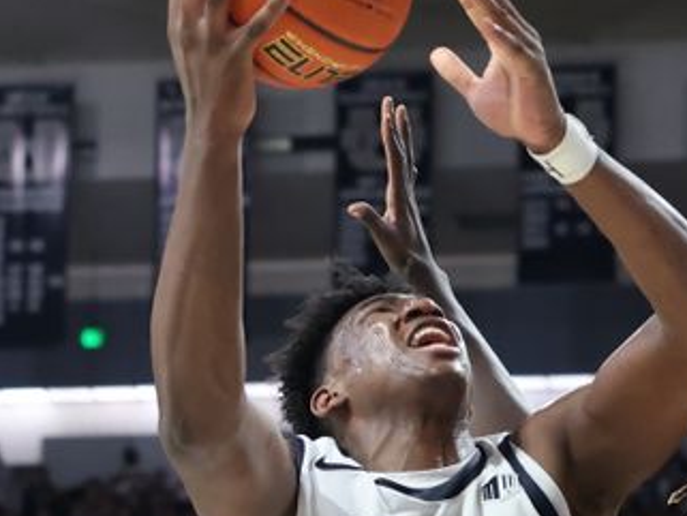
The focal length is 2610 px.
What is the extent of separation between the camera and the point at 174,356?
3538 millimetres

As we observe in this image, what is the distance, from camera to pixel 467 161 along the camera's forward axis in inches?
817

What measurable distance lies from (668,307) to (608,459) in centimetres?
27

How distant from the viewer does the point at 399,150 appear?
471 centimetres

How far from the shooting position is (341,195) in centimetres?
2011

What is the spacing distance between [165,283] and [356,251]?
1614 centimetres

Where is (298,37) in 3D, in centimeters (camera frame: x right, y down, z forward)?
(-7, -32, 382)

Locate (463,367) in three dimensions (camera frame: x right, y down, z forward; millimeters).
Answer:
(179, 163, 3895)

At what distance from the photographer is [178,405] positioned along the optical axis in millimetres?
3544

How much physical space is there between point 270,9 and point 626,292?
20.3m

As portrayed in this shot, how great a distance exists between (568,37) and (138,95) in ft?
11.8

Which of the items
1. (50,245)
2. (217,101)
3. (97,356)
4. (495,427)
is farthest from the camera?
(97,356)

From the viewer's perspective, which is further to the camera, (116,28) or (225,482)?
(116,28)

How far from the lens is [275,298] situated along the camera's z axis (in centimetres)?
2404

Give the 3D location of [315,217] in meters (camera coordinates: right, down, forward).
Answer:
(-0.24, -0.35, 22.25)

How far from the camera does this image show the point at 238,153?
141 inches

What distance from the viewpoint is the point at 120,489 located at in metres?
22.1

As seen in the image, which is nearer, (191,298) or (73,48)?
(191,298)

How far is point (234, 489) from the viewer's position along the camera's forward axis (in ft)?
11.9

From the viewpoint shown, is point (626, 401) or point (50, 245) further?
point (50, 245)

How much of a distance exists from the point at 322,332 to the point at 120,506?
1723cm

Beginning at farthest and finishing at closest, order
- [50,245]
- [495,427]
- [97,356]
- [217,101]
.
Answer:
[97,356]
[50,245]
[495,427]
[217,101]

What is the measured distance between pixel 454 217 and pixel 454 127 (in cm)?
146
